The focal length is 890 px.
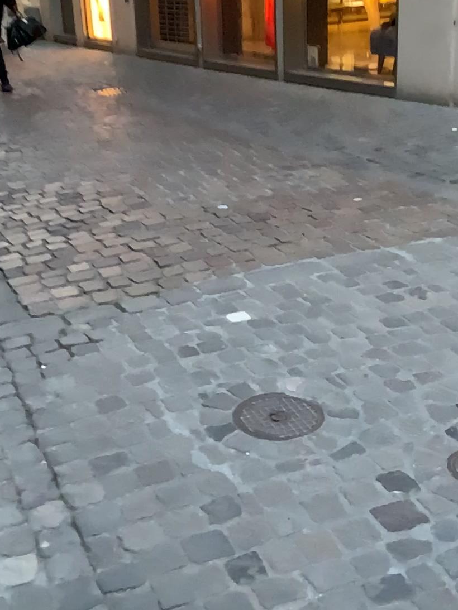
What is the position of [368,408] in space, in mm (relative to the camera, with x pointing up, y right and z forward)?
(-289, 391, 2541)

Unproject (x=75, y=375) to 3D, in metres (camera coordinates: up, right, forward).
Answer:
(-0.22, -0.49, 2.85)

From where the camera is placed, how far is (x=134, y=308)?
10.9 feet

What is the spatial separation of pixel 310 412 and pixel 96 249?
1760 millimetres

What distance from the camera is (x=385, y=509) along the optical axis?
2098mm

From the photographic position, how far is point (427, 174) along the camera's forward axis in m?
4.97

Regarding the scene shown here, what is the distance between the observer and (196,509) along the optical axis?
2.15 m

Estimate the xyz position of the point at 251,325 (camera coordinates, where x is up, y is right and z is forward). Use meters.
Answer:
(-0.07, 0.08, 3.13)

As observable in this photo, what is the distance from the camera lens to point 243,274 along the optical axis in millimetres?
3598

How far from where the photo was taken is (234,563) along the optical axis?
1957mm

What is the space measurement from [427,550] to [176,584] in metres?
0.54

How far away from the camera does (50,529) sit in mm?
2100

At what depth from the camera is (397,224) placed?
13.5 feet

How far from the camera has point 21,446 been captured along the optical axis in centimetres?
246
